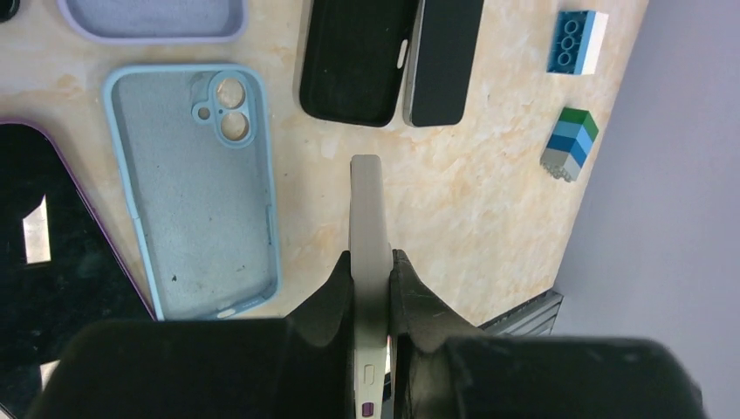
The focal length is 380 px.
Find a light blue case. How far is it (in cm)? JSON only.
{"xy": [196, 175], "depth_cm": 20.5}
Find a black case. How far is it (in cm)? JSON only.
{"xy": [358, 28], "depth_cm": 24.1}
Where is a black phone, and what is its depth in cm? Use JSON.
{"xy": [448, 17], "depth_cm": 28.6}
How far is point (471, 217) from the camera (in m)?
0.425
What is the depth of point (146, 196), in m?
0.192
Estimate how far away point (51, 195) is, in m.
0.161
